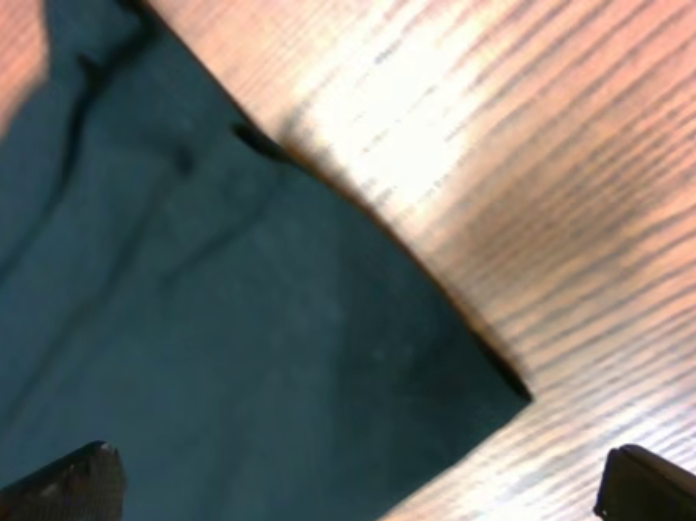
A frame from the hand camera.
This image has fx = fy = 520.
Q1. How much farther forward along the tool axis is the dark fabric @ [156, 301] than the fingertips?
A1. 14.8 centimetres

Q2. Give the horizontal offset in the image from the fingertips to the dark fabric.
A2. Left: 10.0 centimetres

